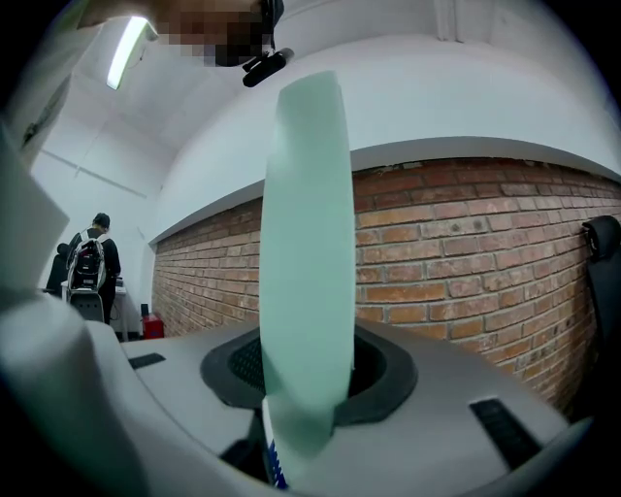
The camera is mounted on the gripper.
I need to know: is the spot at pixel (430, 272) nearer the camera than the spot at pixel (238, 339) is?

No.

The spot at pixel (230, 288) further away than the spot at pixel (436, 247)?

Yes.

Tell me if the spot at pixel (392, 222) is beyond 0.2 metres from the camera.

Yes.

If I'm looking through this camera, how far away is the spot at pixel (390, 116)?

Around 0.334 metres.

